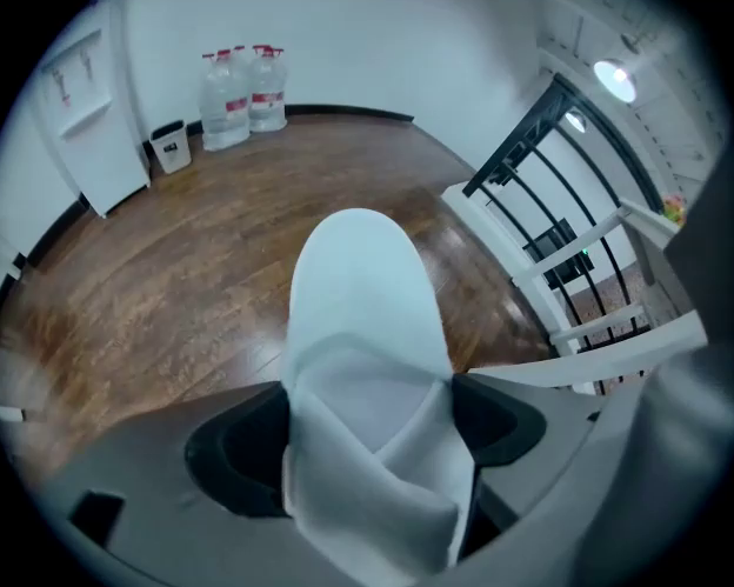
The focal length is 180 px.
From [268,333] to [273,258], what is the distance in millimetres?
240

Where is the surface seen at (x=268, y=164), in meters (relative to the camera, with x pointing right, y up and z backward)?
(-0.491, 0.643, -0.703)

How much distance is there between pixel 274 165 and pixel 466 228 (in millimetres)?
1145

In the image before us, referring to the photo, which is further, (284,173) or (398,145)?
(398,145)

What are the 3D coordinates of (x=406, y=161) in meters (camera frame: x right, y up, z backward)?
(0.295, 1.002, -1.146)

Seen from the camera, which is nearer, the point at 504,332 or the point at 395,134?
the point at 504,332

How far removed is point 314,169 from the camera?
773 millimetres

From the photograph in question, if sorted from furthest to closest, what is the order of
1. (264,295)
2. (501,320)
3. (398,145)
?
(398,145) → (501,320) → (264,295)

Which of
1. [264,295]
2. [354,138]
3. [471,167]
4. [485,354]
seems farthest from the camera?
[471,167]

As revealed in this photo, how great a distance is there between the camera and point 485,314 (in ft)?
2.41

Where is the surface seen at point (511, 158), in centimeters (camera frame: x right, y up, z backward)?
(137.9, 130.8, -116.0)

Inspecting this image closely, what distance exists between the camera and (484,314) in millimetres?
731

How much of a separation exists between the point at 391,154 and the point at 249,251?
122.2 centimetres

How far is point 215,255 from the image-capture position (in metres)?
0.47

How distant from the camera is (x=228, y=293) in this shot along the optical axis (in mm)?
439

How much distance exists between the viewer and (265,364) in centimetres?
40.3

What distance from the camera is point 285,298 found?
1.604ft

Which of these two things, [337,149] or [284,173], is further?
[337,149]

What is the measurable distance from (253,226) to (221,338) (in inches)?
15.35

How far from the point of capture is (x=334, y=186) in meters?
0.76

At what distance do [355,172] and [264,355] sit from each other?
0.97 metres

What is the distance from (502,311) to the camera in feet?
2.60

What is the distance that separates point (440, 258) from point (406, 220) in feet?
0.80
